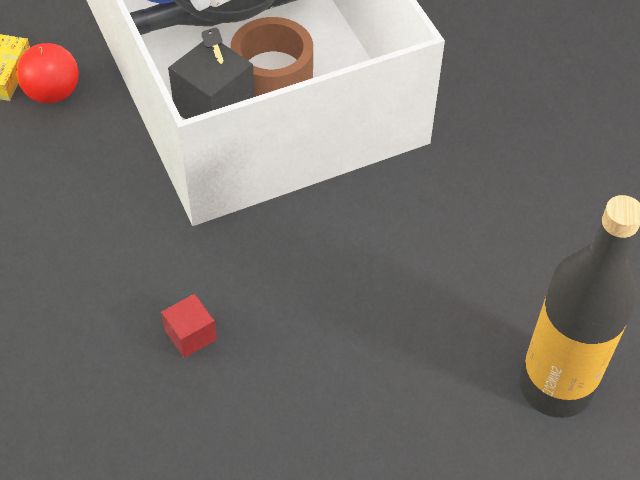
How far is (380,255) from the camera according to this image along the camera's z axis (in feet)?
4.060

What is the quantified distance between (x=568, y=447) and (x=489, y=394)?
0.093 meters

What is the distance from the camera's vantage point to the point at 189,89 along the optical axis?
1.284 metres

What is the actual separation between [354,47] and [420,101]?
0.635 feet

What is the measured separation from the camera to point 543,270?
1228mm

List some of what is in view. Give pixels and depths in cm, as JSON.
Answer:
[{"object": "box", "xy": [210, 80], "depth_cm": 127.5}, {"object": "bottle", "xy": [583, 317], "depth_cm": 97.5}]

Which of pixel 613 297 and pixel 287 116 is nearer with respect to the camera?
pixel 613 297

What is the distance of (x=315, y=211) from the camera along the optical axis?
1.271 metres

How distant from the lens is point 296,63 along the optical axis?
1.332 m

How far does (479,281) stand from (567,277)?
0.808 feet

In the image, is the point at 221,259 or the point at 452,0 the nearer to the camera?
the point at 221,259

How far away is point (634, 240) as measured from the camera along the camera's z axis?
49.31 inches

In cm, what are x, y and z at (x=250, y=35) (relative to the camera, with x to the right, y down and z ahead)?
(-8.5, -25.0, 137.0)

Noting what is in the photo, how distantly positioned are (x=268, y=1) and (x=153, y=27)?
0.165 meters

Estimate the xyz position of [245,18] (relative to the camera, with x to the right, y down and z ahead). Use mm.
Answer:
(-88, -261, 1320)

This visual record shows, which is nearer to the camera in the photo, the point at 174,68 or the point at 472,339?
the point at 472,339

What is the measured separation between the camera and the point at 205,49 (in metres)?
1.302

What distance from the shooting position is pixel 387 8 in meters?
1.293
